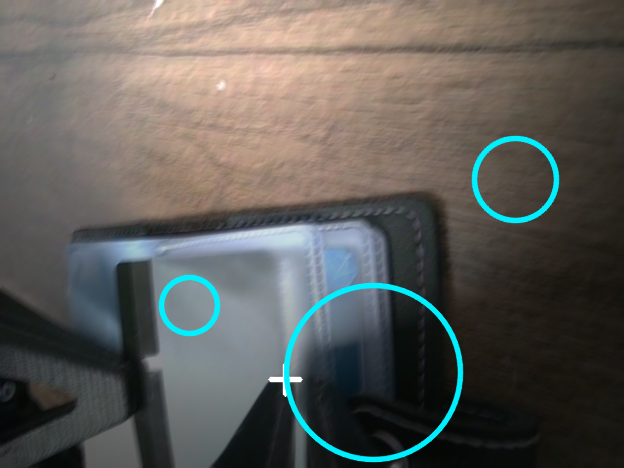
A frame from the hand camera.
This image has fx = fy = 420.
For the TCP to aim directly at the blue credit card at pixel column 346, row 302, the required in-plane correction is 0.4 in right and 1.0 in up.
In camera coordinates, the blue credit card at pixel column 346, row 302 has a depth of 3.4 in.
